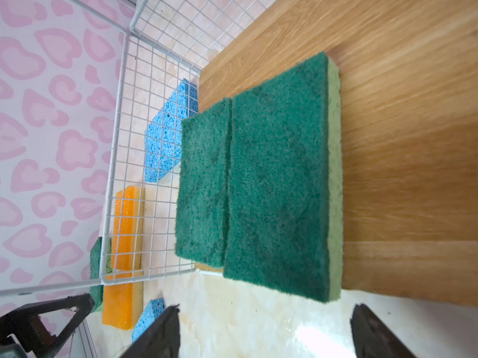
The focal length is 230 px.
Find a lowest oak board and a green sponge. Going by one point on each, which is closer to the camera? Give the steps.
Lowest oak board: pixel (465, 65), depth ≈ 8.9 cm
Green sponge: pixel (202, 204), depth ≈ 17.4 cm
Compare the depths: 8.9 < 17.4
Closer to the camera: lowest oak board
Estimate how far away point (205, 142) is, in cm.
18.0
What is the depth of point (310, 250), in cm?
10.6
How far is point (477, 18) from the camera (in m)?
0.088
